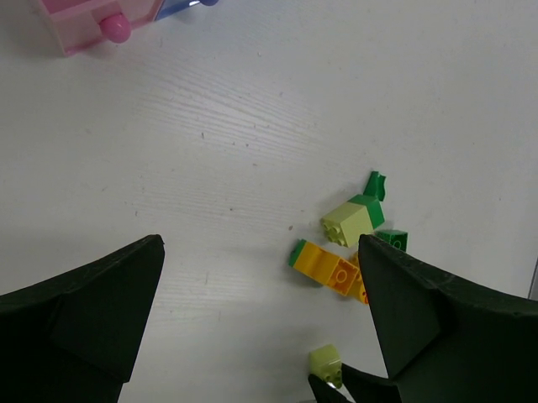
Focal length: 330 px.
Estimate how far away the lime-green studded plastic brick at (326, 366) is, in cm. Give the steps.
Actual size ~ 3.7 cm
Opposite edges: (309, 366), (340, 366)
Size in the image = 340 - 309 = 31 px
Depth = focal length * actual size / size in the image = 330 * 3.7 / 31 = 39.4 cm
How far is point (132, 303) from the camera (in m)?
0.12
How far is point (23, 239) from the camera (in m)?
0.24
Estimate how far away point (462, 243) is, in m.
0.50
